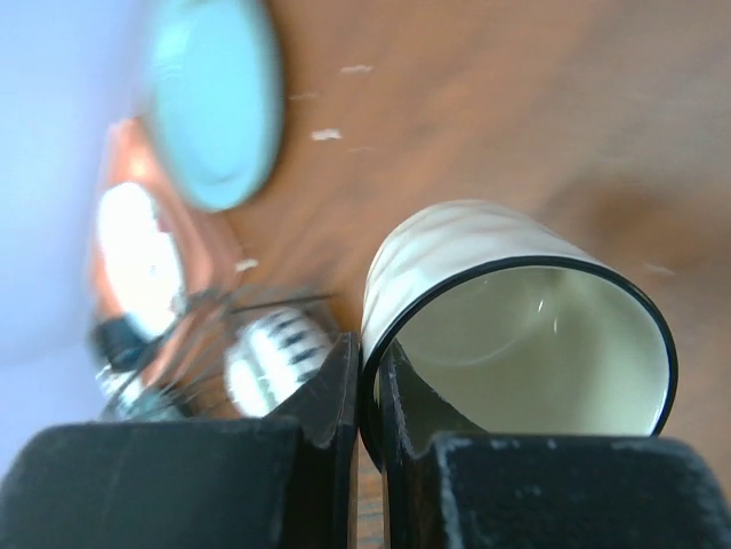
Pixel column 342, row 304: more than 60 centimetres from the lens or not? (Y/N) N.
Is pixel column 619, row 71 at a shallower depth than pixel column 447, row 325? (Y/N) N.
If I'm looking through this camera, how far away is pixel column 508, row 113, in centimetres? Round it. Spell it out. Twenty-seven centimetres.
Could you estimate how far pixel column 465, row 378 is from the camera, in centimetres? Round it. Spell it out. Seventeen centimetres.
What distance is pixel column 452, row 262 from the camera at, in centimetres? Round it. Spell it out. Twelve centimetres.
